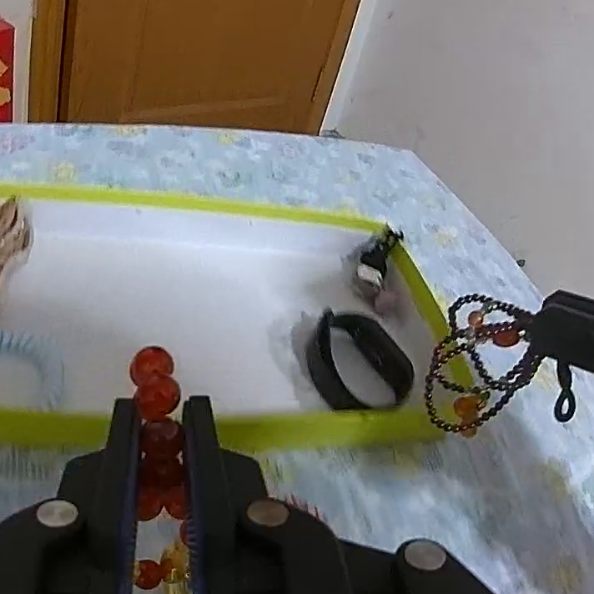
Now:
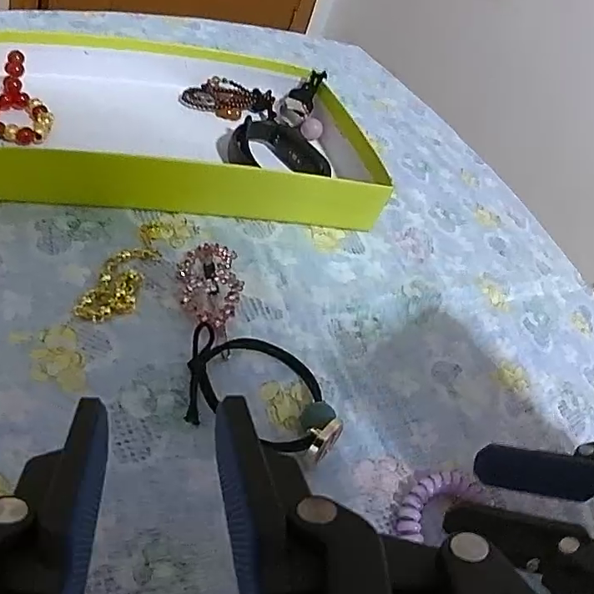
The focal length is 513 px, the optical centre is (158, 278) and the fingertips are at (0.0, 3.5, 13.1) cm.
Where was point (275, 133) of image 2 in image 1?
[355, 326]
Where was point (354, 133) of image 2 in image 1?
[424, 296]
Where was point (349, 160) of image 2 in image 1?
[426, 344]
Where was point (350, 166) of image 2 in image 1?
[427, 352]
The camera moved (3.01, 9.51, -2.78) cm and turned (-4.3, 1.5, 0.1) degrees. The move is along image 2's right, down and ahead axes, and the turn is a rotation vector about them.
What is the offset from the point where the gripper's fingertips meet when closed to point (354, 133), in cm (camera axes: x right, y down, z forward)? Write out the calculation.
In image 1: (424, 296)
Lens distortion: too large to triangulate
Estimated depth ~ 29.9 cm
Right of the camera ~ 12.4 cm
Down from the camera ~ -9.2 cm
From the fingertips = (right, down, depth) - fingertips = (12.4, -9.2, 29.9) - (0.0, 3.5, 13.1) = (12.4, -12.7, 16.8) cm
Between the fingers? no
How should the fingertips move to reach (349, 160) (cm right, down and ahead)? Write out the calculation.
In image 1: (426, 344)
Lens distortion: too large to triangulate
Estimated depth ~ 29.8 cm
Right of the camera ~ 11.9 cm
Down from the camera ~ -7.3 cm
From the fingertips = (right, down, depth) - fingertips = (11.9, -7.3, 29.8) - (0.0, 3.5, 13.1) = (11.9, -10.8, 16.7) cm
Between the fingers? no
